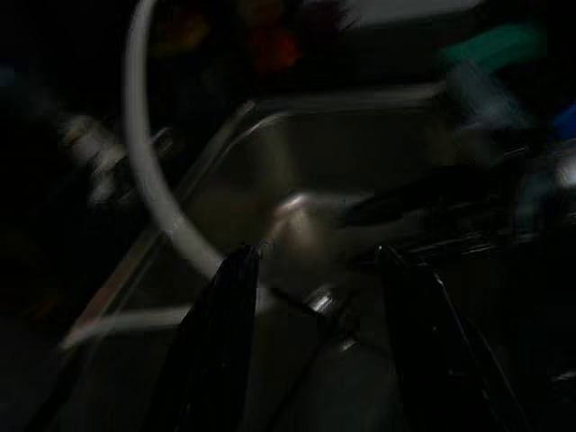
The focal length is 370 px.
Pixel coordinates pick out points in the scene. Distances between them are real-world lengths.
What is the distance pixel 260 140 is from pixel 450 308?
487 mm

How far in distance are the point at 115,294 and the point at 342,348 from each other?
0.283 meters

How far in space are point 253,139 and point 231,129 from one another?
0.035m

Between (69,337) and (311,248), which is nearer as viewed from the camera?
(69,337)

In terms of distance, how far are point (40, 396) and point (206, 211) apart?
24.7 centimetres

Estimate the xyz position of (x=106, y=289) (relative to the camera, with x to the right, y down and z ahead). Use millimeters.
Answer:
(-183, 74, 360)

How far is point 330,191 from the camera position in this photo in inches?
23.21

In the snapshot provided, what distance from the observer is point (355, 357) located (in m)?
0.462

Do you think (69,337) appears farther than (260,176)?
No

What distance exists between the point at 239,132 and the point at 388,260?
471 millimetres

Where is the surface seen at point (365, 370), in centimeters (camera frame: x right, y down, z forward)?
(9.1, 19.1, 44.7)

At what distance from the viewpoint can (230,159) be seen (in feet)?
1.656

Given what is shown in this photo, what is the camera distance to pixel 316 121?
52.9cm

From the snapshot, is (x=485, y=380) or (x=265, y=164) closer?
(x=485, y=380)

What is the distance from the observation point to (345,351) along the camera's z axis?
0.471 m

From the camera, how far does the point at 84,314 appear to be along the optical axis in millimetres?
345

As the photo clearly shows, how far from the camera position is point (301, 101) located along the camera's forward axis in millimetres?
533

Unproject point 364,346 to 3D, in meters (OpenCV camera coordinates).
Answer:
(0.093, 0.170, 0.469)

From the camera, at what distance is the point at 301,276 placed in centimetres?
54.9

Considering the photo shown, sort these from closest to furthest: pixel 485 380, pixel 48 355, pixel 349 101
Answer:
pixel 485 380
pixel 48 355
pixel 349 101

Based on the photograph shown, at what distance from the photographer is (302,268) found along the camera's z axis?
0.557 metres

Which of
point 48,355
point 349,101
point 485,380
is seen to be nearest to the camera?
point 485,380

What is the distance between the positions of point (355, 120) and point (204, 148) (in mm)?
216
